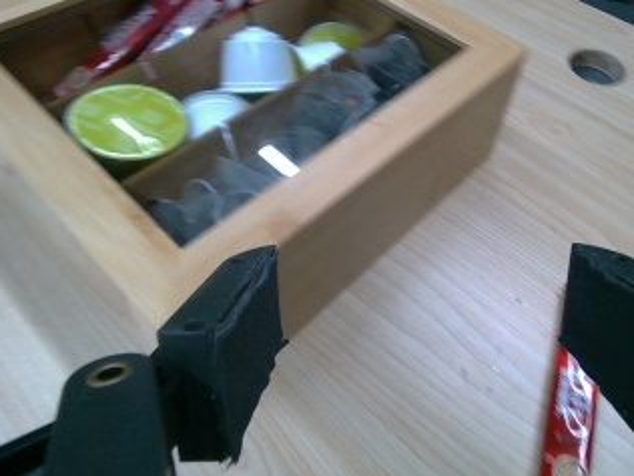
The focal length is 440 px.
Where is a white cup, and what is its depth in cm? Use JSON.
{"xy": [255, 61], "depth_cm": 25.0}
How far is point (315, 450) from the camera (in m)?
0.206
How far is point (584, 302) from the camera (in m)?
0.090
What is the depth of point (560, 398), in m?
0.215
